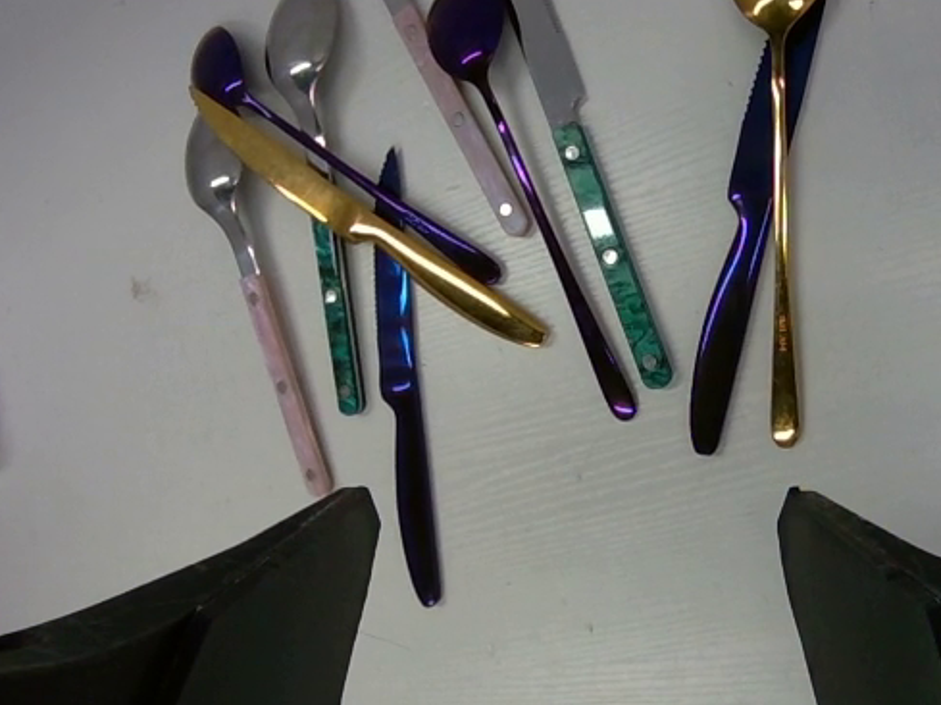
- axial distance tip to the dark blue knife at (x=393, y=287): 18.7 centimetres
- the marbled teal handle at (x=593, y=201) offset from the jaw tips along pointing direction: 18.2 centimetres
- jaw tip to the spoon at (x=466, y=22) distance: 24.9 centimetres
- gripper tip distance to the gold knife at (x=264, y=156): 28.6 centimetres
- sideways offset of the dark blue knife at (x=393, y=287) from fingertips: Left: 8.4 centimetres
